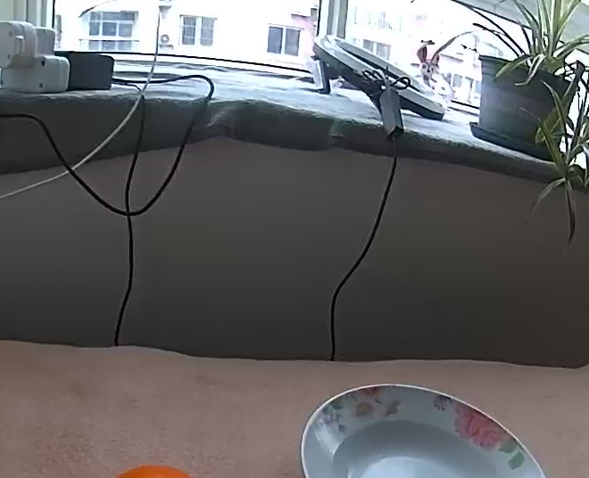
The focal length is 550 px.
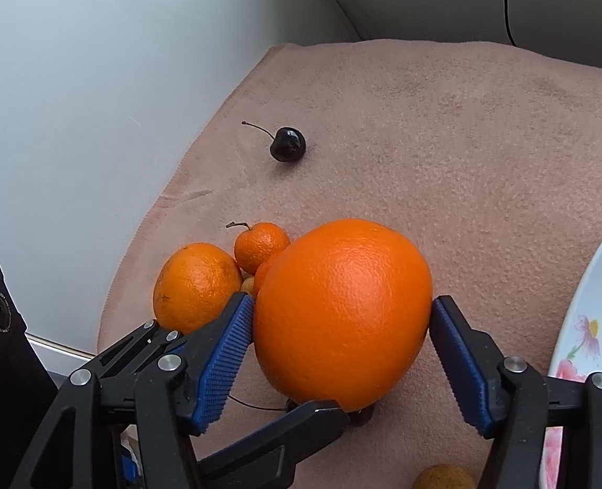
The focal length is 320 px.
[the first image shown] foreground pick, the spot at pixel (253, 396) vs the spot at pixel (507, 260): the spot at pixel (253, 396)
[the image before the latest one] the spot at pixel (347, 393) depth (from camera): 375 mm
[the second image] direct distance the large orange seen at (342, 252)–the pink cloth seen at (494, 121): 138 mm
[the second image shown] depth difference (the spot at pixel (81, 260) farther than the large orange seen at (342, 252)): 209 mm
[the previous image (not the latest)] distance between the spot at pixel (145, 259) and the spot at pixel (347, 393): 268 mm
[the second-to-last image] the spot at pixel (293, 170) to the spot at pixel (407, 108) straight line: 371 mm
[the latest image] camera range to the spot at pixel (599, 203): 107 mm
